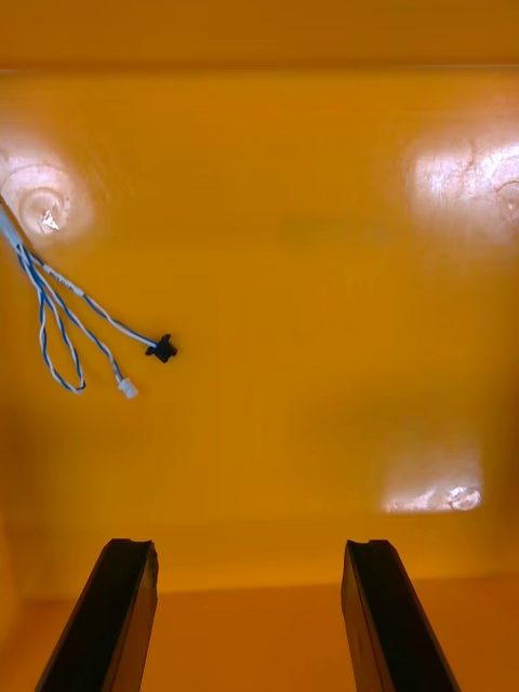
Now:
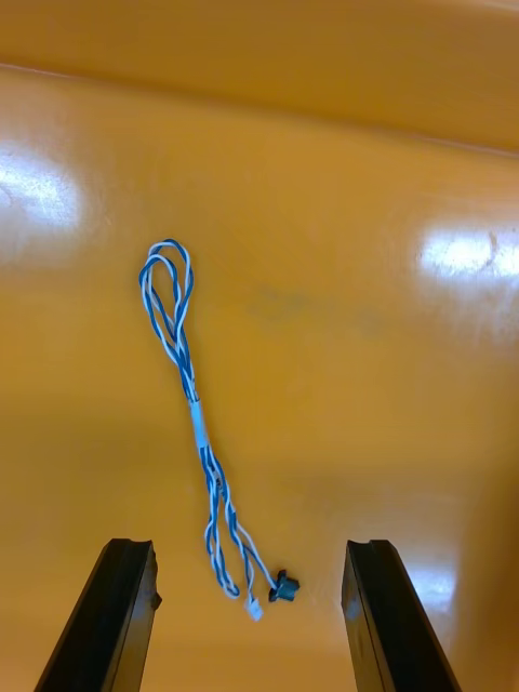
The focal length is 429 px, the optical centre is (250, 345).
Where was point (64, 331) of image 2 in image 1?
[134, 281]
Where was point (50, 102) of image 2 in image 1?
[92, 92]
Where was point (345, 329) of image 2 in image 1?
[361, 239]
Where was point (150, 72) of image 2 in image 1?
[172, 52]
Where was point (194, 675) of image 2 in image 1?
[282, 547]
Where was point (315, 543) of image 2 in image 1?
[363, 422]
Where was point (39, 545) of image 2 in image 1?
[142, 461]
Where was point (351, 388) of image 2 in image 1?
[373, 288]
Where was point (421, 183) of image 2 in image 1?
[405, 104]
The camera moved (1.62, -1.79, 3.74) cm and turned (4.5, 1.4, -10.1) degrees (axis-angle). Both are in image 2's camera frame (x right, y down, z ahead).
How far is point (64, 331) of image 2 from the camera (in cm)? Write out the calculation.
In image 1: (134, 281)
Lens distortion: small
With the camera's turn undone = (134, 281) rotated by (-4.5, -1.4, 10.1) degrees = (134, 295)
Parallax in x = 134 − 64 = 70 px
Pixels from centre = 134 − 250 = -116 px
Depth = (focal length × move right − pixels from centre × move ahead) / parallax = (429 × 1.62 − (-116) × 3.74) / 70 = (694.98 − (-433.84)) / 70 = 1128.82 / 70 = 16.1 cm
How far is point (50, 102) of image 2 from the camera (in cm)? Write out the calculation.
In image 1: (92, 92)
Lens distortion: small
With the camera's turn undone = (92, 92) rotated by (-4.5, -1.4, 10.1) degrees = (130, 110)
Parallax in x = 130 − 50 = 80 px
Pixels from centre = 130 − 250 = -120 px
Depth = (focal length × move right − pixels from centre × move ahead) / parallax = (429 × 1.62 − (-120) × 3.74) / 80 = (694.98 − (-448.8)) / 80 = 1143.78 / 80 = 14.3 cm
